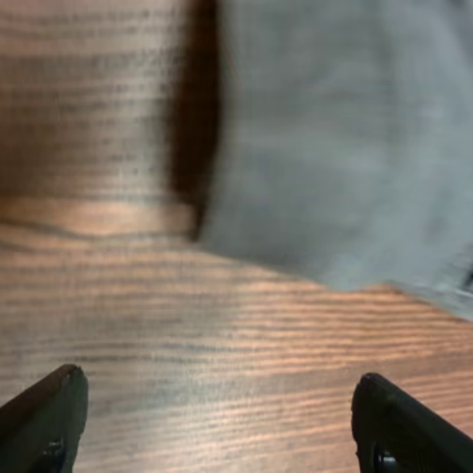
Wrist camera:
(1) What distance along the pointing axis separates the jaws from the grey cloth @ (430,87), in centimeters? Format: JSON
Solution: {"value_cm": 9.5}
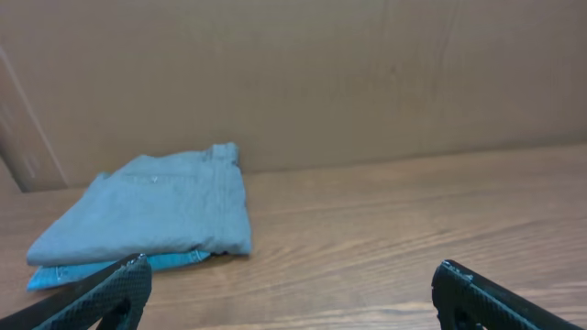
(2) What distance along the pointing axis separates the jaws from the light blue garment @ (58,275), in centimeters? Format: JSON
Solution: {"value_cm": 21.4}
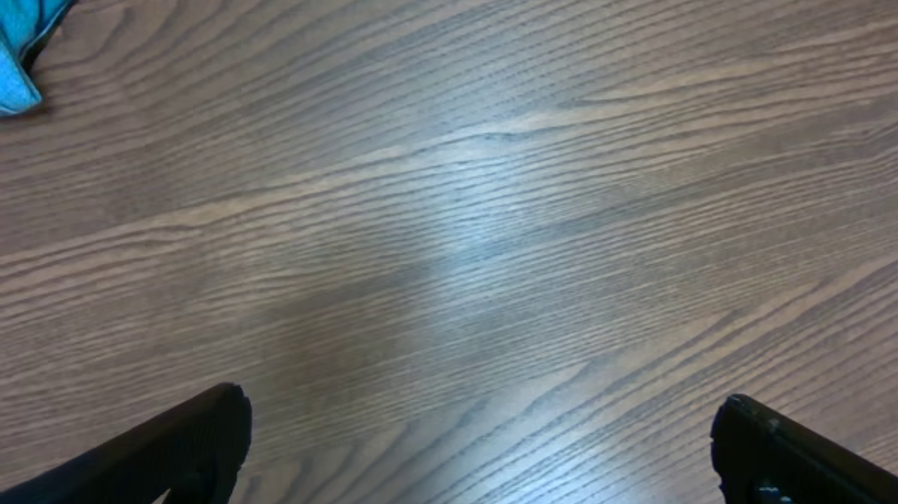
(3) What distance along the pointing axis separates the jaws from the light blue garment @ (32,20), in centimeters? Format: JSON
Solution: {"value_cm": 21.7}
